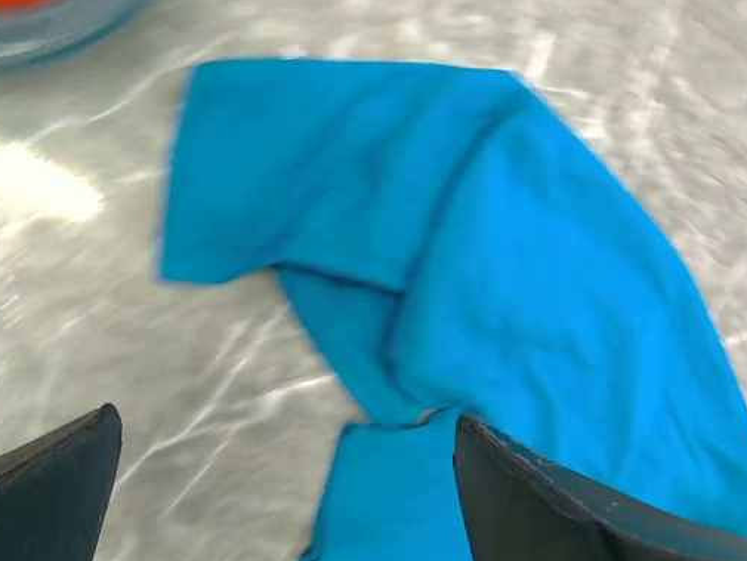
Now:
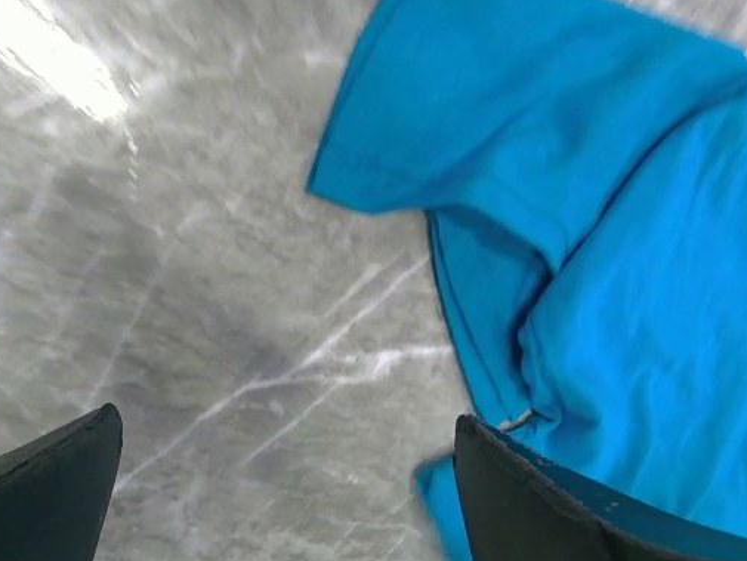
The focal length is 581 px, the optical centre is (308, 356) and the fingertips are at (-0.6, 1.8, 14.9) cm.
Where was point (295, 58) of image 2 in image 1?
[126, 180]
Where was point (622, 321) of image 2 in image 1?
[480, 319]
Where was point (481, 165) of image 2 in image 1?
[302, 223]
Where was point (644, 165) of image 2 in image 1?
[455, 186]
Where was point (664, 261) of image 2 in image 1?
[504, 260]
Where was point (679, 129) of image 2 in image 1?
[477, 150]
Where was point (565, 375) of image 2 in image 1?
[434, 377]
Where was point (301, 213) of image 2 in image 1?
[160, 298]
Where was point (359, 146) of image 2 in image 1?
[196, 232]
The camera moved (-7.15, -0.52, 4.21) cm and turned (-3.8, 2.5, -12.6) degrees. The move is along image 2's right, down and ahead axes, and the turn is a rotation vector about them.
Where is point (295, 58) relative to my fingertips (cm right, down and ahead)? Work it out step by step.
Same point in image 1: (126, 180)
Lens distortion: small
Corrected for the turn = (126, 180) rotated by (3.8, -2.5, 12.6) degrees = (142, 94)
Disparity in x = 142 − 295 = -153 px
Pixels from centre = 142 − 308 = -166 px
Depth = (focal length × move right − pixels from centre × move ahead) / disparity = (581 × (-7.15) − (-166) × 4.21) / (-153) = (-4154.15 − (-698.86)) / (-153) = -3455.29 / (-153) = 22.6 cm
Right of the camera = (x − centre x) × depth / focal length = (295 − 308) × 22.6 / 581 = -0.5 cm
Down from the camera = (y − centre y) × depth / focal length = (58 − 356) × 22.6 / 581 = -11.6 cm
Offset = (right, down, depth) − fingertips = (-0.5, -11.6, 22.6) − (-0.6, 1.8, 14.9) = (0.1, -13.4, 7.7) cm
Would closing now pinch that exact spot? no
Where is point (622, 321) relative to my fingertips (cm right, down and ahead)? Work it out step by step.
Same point in image 1: (480, 319)
Lens distortion: small
Corrected for the turn = (480, 319) rotated by (3.8, -2.5, 12.6) degrees = (462, 317)
Disparity in x = 462 − 622 = -160 px
Pixels from centre = 462 − 308 = 154 px
Depth = (focal length × move right − pixels from centre × move ahead) / disparity = (581 × (-7.15) − 154 × 4.21) / (-160) = (-4154.15 − 648.34) / (-160) = -4802.49 / (-160) = 30.0 cm
Right of the camera = (x − centre x) × depth / focal length = (622 − 308) × 30.0 / 581 = 16.2 cm
Down from the camera = (y − centre y) × depth / focal length = (321 − 356) × 30.0 / 581 = -1.8 cm
Offset = (right, down, depth) − fingertips = (16.2, -1.8, 30.0) − (-0.6, 1.8, 14.9) = (16.8, -3.6, 15.1) cm
Would closing now pinch that exact spot? no
